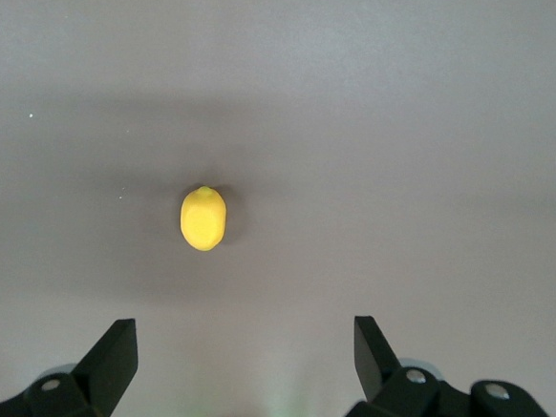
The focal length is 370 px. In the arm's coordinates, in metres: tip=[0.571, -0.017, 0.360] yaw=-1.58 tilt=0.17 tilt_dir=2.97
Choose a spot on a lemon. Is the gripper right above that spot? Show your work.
Lemon: at (203, 211)
Going straight down, the gripper lands at: (266, 158)
Offset right in the image ≈ -0.082 m
Offset up in the image ≈ -0.060 m
Image right, in the arm's axes = (cos(yaw), sin(yaw)) = (cos(-1.58), sin(-1.58)) = (-0.009, -1.000)
Image up, in the arm's axes = (-sin(yaw), cos(yaw)) = (1.000, -0.009)
Move = offset right * image right + offset up * image up = -0.082 * (-0.009, -1.000) + (-0.060) * (1.000, -0.009) = (-0.059, 0.083) m
Target = tip + move = (0.571, -0.017) + (-0.059, 0.083) = (0.512, 0.066) m
Length of the move = sqrt((-0.059)^2 + 0.083^2) = 0.102 m
Lined up (within 0.02 m)? 0.102 >= 0.02, so no
